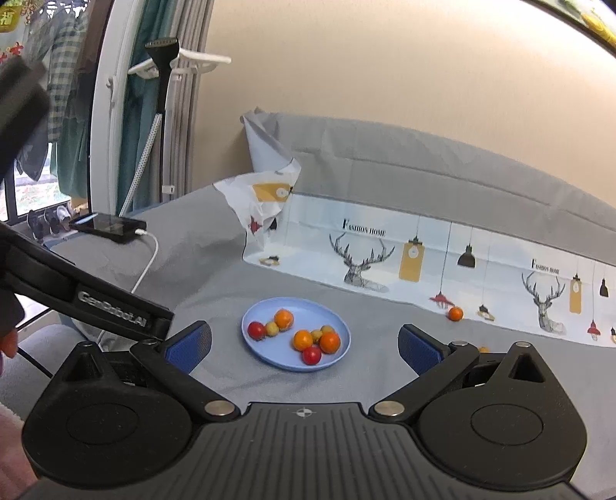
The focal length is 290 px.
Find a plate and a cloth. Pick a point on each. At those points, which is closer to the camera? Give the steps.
Plate: at (277, 351), depth ≈ 47.1 cm
Cloth: at (200, 276), depth ≈ 57.1 cm
Compare the depths: 47.1 < 57.1
Answer: plate
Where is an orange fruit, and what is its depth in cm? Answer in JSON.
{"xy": [302, 339], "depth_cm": 47.4}
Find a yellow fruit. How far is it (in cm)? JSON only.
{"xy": [272, 329], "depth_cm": 49.8}
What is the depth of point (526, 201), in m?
0.676
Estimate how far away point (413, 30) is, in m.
0.728
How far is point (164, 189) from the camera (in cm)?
92.8
